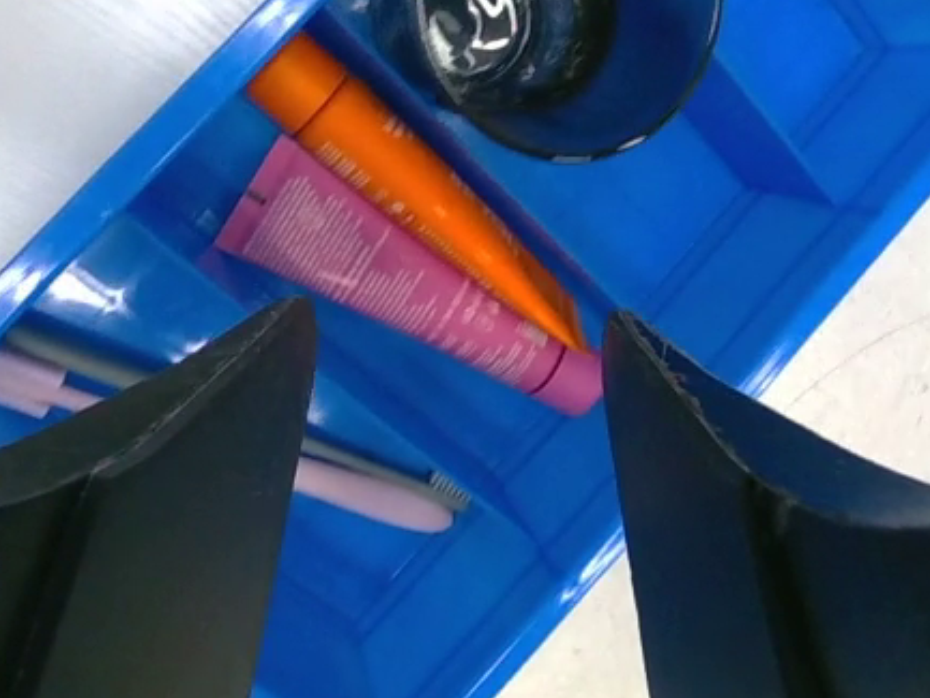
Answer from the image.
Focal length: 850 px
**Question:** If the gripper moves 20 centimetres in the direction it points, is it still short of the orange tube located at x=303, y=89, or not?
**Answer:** no

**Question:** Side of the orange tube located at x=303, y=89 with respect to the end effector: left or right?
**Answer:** left

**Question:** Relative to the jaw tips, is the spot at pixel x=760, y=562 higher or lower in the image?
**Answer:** lower

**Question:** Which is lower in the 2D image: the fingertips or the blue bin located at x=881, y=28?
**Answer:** the fingertips

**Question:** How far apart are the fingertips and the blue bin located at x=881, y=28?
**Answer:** roughly 27.7 centimetres

